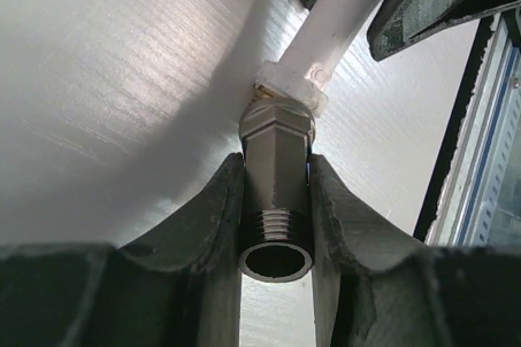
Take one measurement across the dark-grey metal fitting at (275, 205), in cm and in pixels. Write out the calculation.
Real size ~ 5.7 cm
Edge pixels: (275, 282), (277, 94)
Size in pixels = sqrt((277 - 275)**2 + (282 - 94)**2) = 188 px
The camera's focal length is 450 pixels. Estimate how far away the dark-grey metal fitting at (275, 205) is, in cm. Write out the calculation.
Distance = focal length * real size / size in pixels = 450 * 5.7 / 188 = 13.6 cm
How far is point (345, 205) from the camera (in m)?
0.099
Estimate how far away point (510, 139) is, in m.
0.425
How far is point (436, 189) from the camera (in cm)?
31.6
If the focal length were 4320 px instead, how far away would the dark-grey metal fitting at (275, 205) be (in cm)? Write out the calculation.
Distance = focal length * real size / size in pixels = 4320 * 5.7 / 188 = 131.0 cm
